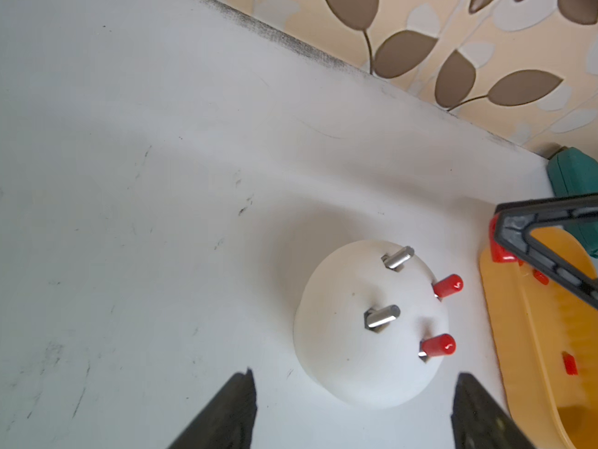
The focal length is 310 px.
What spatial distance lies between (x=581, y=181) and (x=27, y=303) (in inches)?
28.28

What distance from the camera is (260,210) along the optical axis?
32.1 centimetres

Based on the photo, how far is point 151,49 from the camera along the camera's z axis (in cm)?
35.9

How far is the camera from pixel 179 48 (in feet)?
1.22

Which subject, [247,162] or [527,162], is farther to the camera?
[527,162]

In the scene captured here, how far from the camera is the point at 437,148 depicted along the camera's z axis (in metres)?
0.45

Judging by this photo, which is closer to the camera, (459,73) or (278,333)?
(278,333)

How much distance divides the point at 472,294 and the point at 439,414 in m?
0.14

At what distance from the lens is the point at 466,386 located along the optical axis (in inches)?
3.17

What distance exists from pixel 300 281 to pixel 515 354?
24.6 cm

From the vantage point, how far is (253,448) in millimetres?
244

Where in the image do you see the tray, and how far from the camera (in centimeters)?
[583,417], 32.9 centimeters

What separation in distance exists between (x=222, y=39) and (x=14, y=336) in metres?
0.33

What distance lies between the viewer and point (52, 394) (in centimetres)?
23.1

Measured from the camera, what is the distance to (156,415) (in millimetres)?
239

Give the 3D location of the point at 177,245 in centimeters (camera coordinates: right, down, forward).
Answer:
(-9.9, 1.6, 28.7)

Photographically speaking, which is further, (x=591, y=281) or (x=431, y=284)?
(x=431, y=284)

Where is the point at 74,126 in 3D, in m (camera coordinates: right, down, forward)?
(-0.188, -0.080, 0.302)
